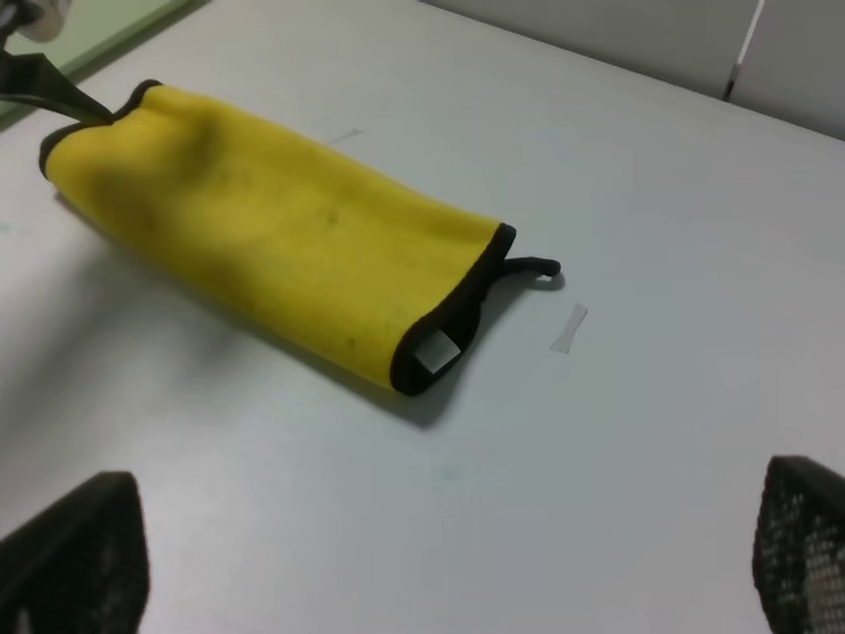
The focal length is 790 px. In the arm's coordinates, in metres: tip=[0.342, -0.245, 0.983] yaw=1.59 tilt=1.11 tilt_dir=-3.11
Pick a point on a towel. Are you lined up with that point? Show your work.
Towel: pixel (264, 225)
Spot straight below the gripper: below the picture
Gap right in the picture ≈ -0.102 m
Gap up in the picture ≈ 0.307 m
Picture right, in the arm's axes = (cos(yaw), sin(yaw)) = (cos(1.59), sin(1.59)) = (-0.019, 1.000)
Picture up, in the arm's axes = (-sin(yaw), cos(yaw)) = (-1.000, -0.019)
Move = gap right * picture right + gap up * picture up = -0.102 * (-0.019, 1.000) + 0.307 * (-1.000, -0.019) = (-0.305, -0.108) m
New position = tip + move = (0.342, -0.245) + (-0.305, -0.108) = (0.037, -0.353) m
Distance to move = sqrt((-0.305)^2 + (-0.108)^2) = 0.324 m
Lined up (within 0.02 m)? 0.324 >= 0.02, so no
